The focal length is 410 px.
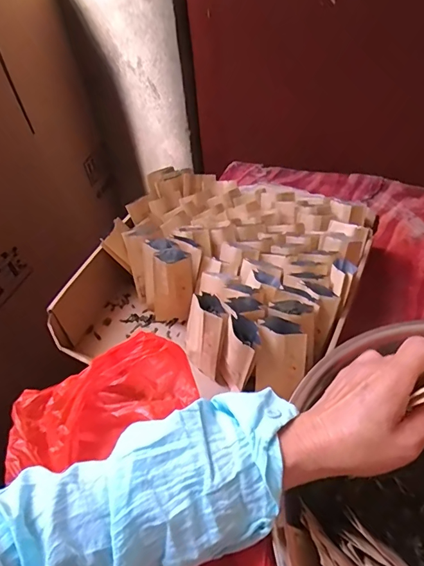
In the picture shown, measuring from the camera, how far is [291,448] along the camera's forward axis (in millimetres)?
303

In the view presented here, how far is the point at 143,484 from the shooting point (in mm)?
291

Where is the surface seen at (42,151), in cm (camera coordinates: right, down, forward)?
(-33.1, -25.7, 80.9)

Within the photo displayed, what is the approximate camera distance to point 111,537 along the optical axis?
27.7 cm

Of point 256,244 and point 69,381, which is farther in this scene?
point 256,244

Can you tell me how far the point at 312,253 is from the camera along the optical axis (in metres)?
0.493

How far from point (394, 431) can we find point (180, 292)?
29.9 centimetres

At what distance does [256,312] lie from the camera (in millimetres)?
431

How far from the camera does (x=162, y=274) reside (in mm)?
502

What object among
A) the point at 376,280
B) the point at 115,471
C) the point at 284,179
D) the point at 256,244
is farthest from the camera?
the point at 284,179

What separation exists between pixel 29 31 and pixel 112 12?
216 mm

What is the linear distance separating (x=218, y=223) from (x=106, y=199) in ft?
1.886

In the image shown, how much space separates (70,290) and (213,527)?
32.6 centimetres

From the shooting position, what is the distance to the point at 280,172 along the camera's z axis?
75.9 centimetres

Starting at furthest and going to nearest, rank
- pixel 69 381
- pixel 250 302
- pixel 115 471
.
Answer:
pixel 250 302 → pixel 69 381 → pixel 115 471

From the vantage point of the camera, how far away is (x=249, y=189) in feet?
1.967

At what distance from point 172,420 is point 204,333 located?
0.478 feet

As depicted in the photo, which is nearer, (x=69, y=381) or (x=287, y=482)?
(x=287, y=482)

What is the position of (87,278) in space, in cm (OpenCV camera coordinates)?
(-16.0, -0.6, 53.1)

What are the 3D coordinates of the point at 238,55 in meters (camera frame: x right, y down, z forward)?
(0.045, -0.389, 0.709)

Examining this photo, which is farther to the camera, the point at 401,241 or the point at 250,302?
the point at 401,241

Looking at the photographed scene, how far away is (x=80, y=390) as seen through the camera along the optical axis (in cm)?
40.0

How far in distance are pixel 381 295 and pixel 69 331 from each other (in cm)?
41.2
